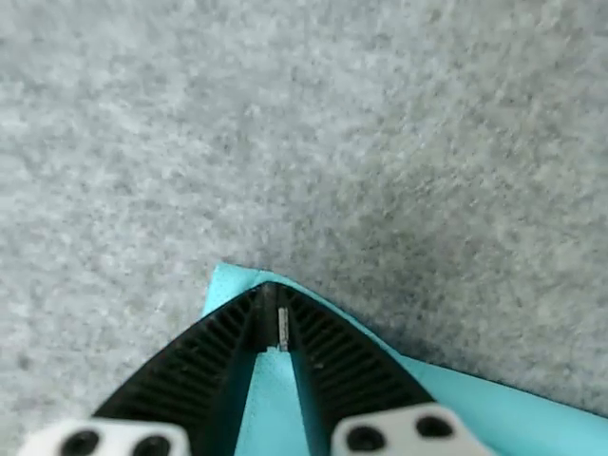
Query: Check whether the distance from the camera to point 66,323 is below 80mm. (yes/no)
Result: No.
Query: How far does the camera sit from point 115,182?
Result: Roughly 125mm.
Query: Please determine how far apart point 66,323 and point 317,57 are.
Result: Roughly 110mm.
Query: How far are point 355,422 and point 420,441 from each other?
Result: Roughly 11mm.
Query: How far is point 355,422 from where the picture was taken?
Result: Roughly 75mm.
Query: depth from camera for point 186,106
Result: Roughly 121mm.
Query: How far back from the lens is point 420,441?
Result: Roughly 72mm.
Query: Say the depth of point 317,57.
Result: Roughly 119mm.
